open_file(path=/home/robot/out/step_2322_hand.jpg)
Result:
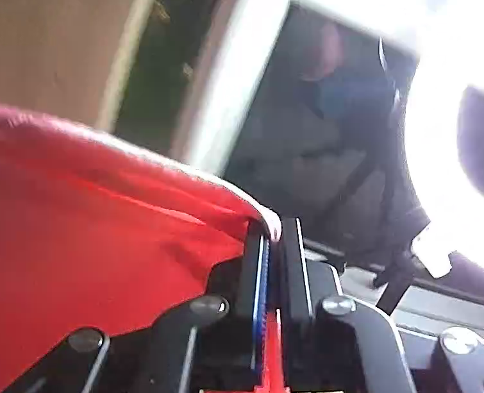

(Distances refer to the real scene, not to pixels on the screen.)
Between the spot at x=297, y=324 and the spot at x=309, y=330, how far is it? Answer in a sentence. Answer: The distance from the spot at x=309, y=330 to the spot at x=297, y=324 is 0.3 cm.
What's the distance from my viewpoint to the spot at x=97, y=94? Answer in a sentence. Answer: Measured from the camera, the spot at x=97, y=94 is 25.6 cm away.
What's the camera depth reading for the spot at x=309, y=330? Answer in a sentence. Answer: In camera coordinates, the spot at x=309, y=330 has a depth of 7.8 cm.
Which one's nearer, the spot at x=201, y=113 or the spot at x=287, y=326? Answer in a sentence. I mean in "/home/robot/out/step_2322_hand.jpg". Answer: Comparing the spot at x=201, y=113 with the spot at x=287, y=326, the nearer to the camera is the spot at x=287, y=326.
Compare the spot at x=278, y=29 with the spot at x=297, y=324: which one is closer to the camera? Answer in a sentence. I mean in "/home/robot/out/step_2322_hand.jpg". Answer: For the spot at x=278, y=29 versus the spot at x=297, y=324, closer to the camera is the spot at x=297, y=324.
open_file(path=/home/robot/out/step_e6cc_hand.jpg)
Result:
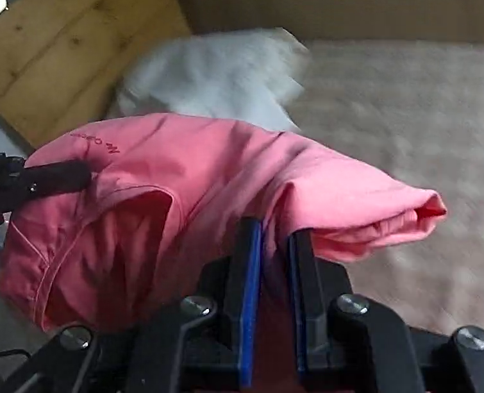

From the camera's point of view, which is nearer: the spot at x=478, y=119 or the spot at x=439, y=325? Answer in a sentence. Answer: Between the spot at x=478, y=119 and the spot at x=439, y=325, the one closer to the camera is the spot at x=439, y=325.
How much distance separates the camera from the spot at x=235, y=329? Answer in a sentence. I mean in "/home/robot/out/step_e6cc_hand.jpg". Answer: Looking through the camera, the spot at x=235, y=329 is about 7.8 cm away.
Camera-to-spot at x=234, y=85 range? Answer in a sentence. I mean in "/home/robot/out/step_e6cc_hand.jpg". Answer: Seen from the camera, the spot at x=234, y=85 lies at a depth of 45.4 cm.
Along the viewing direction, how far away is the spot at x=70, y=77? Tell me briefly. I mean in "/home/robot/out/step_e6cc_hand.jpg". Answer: The camera depth at the spot at x=70, y=77 is 57.4 cm.
